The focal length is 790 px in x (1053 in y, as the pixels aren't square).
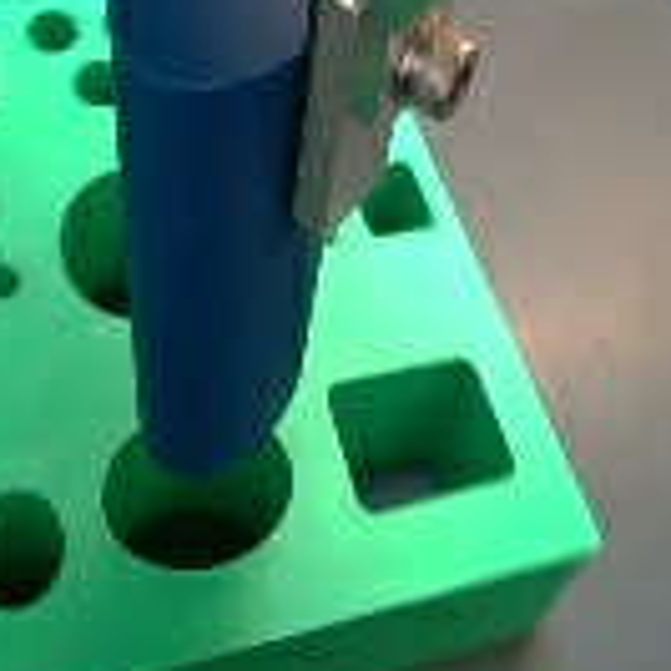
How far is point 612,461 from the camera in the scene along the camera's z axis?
1.093 ft

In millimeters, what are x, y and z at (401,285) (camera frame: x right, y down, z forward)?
(22, -14, 283)

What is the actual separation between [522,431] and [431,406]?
0.03 m

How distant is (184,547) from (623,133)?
0.29 meters

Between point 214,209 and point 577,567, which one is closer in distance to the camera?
point 214,209

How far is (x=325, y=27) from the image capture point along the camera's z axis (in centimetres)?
11.1

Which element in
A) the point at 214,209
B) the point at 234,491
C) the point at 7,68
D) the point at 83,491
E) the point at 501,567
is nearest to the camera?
the point at 214,209

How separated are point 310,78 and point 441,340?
165 mm

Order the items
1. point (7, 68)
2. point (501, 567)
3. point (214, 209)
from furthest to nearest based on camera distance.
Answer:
point (7, 68) > point (501, 567) > point (214, 209)

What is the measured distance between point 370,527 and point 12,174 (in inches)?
6.06

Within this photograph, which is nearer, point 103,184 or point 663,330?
point 103,184

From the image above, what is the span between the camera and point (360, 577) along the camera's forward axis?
23.0 cm

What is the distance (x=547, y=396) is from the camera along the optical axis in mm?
341

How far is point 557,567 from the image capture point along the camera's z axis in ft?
0.82

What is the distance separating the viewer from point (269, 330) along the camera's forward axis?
15.6 cm

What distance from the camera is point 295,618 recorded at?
21.9 centimetres

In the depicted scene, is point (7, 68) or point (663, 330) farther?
point (663, 330)

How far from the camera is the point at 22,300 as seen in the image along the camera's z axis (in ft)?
0.80

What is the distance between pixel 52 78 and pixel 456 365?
0.17 m

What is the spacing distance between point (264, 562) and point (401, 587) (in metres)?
0.04

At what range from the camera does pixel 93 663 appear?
20.0 cm

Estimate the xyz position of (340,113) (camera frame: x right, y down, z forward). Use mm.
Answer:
(1, -24, 115)

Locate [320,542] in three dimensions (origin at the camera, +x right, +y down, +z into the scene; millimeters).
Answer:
(-5, 44, 231)
